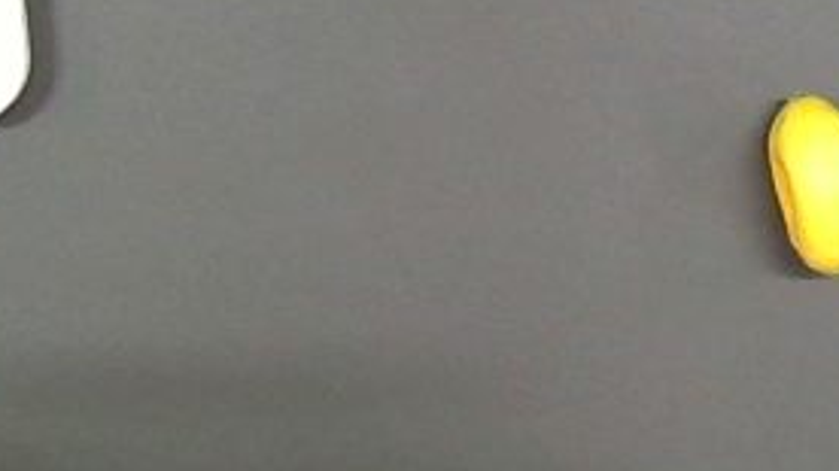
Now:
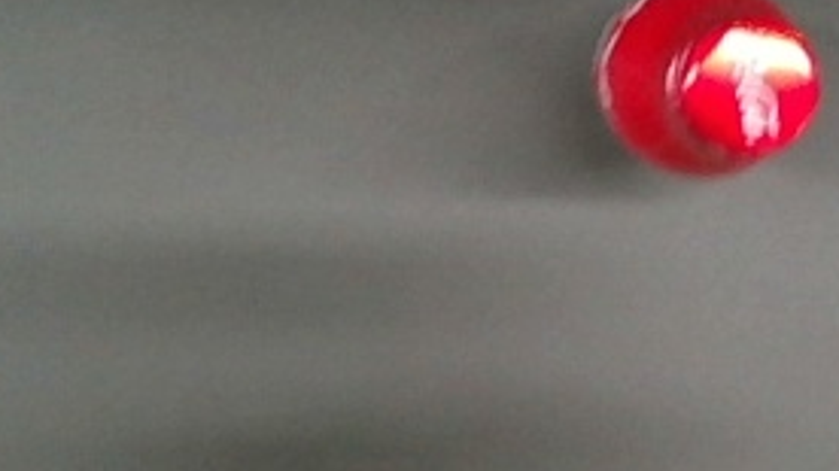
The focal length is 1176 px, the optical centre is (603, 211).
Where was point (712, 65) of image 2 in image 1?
out of view
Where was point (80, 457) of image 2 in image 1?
out of view
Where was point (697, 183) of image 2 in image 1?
out of view
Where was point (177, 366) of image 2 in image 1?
out of view
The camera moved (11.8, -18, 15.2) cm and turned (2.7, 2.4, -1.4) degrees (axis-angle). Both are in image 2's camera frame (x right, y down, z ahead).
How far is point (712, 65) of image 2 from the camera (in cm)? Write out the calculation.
Same point in image 1: out of view, so can't triangulate
Depth by eye ≈ 21.9 cm
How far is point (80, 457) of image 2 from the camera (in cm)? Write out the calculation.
Same point in image 1: out of view, so can't triangulate
Depth by eye ≈ 40.2 cm
